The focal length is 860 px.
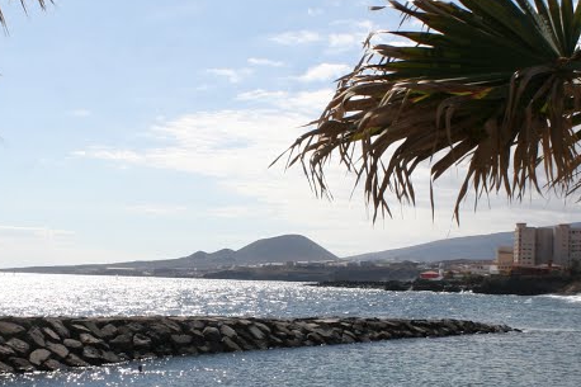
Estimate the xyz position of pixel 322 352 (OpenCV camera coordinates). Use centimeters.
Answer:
(173, 855, 4595)

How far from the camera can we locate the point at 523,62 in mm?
3448

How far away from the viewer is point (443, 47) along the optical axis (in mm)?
3535

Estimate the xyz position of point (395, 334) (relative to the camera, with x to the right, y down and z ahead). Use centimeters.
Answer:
(736, 1000, 6081)

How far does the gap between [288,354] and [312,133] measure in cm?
4065

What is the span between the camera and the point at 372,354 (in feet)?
149

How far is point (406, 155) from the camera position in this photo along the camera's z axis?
12.5 feet

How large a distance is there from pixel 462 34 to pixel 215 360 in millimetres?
36053

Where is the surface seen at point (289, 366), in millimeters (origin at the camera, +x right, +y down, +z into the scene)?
(-30, 7632, 37566)

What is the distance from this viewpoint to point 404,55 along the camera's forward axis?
359 centimetres

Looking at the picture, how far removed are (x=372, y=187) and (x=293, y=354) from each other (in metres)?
40.8

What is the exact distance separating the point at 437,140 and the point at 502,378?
33273 millimetres

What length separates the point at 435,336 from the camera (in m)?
63.3

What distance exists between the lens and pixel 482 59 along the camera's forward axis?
3507 millimetres

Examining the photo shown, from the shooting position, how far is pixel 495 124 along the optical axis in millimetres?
3478

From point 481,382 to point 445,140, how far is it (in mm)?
31157

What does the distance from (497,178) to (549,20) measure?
2.24 feet

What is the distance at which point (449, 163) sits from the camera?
393cm
